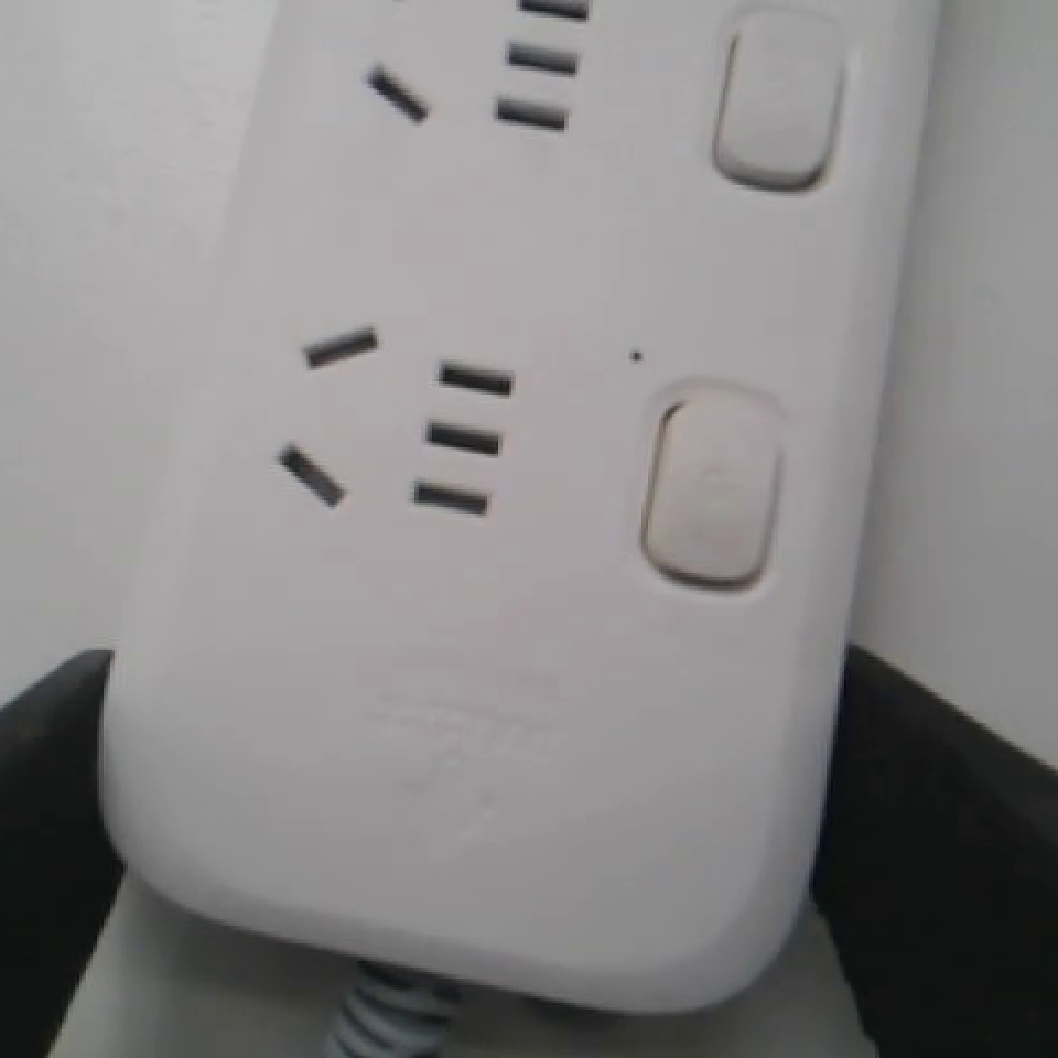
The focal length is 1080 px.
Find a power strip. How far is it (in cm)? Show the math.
Position in the image: (474, 677)
Edges: (187, 419), (860, 517)
Size in the image = sqrt((860 - 187)^2 + (517 - 419)^2) = 680 px
Real size ≈ 6.6 cm
Distance = focal length * real size / size in the image = 1080 * 6.6 / 680 = 10.5 cm
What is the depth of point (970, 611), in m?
0.133
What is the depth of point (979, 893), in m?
0.088
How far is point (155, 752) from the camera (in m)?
0.099
